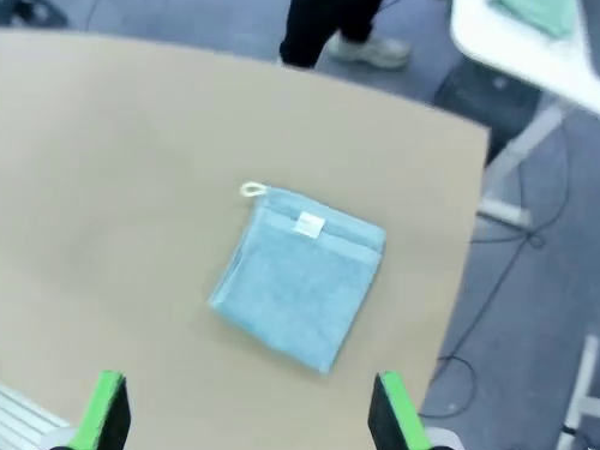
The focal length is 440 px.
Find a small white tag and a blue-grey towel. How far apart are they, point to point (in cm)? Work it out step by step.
Small white tag: pixel (309, 226), depth ≈ 54.0 cm
Blue-grey towel: pixel (295, 281), depth ≈ 52.6 cm
Gap in the image plane ≈ 7.0 cm
Depth gap = 54.0 − 52.6 = 1.4 cm
Distance = √(gap in the image plane² + depth gap²) = √(7.0² + 1.4²) = 7.1 cm
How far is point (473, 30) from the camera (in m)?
0.589
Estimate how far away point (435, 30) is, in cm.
154.2
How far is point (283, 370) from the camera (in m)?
0.531
